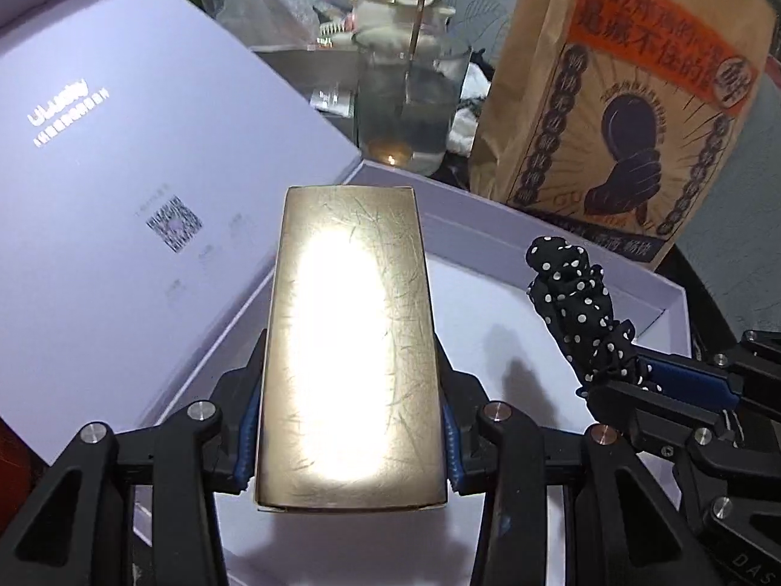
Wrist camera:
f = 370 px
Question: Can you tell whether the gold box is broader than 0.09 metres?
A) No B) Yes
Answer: A) No

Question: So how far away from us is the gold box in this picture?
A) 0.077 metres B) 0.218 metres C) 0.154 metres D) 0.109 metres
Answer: A) 0.077 metres

